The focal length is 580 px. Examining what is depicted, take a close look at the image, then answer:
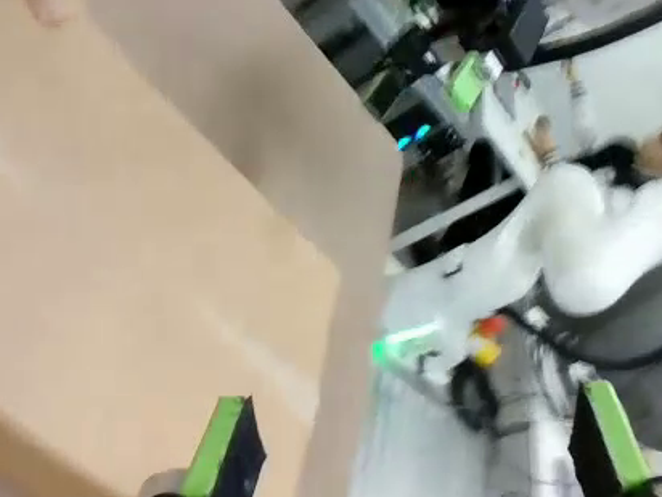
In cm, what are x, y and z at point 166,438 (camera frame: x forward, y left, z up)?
(28.5, 8.6, -9.8)

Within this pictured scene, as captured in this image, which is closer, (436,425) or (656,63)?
(436,425)

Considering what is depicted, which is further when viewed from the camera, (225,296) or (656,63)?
(656,63)

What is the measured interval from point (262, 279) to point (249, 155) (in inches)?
10.03

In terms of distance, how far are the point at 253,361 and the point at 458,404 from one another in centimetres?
70.4

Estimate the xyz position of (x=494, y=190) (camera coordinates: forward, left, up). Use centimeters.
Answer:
(207.7, -59.8, 21.1)

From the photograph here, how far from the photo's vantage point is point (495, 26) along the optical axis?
41.9 cm

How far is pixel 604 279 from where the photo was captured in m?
0.681

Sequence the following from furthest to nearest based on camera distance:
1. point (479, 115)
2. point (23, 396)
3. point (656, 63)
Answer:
point (656, 63), point (479, 115), point (23, 396)

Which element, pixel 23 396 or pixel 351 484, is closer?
pixel 23 396

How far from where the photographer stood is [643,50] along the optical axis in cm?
278.9

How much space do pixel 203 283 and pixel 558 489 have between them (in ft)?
2.618

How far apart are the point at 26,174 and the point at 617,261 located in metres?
0.665

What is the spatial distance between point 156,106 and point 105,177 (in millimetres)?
81

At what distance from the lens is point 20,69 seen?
0.301 metres

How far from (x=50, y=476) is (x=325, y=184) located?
20.04 inches

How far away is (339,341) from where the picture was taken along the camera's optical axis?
60.2 cm

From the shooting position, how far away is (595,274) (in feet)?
2.234

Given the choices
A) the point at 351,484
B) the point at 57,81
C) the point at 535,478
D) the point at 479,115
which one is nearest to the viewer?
the point at 57,81

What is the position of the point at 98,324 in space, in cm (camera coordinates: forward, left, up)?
(28.5, 12.1, -4.0)

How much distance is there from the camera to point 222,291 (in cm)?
36.3

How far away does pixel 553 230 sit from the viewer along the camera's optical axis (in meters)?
0.758

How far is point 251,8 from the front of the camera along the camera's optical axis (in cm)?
75.0
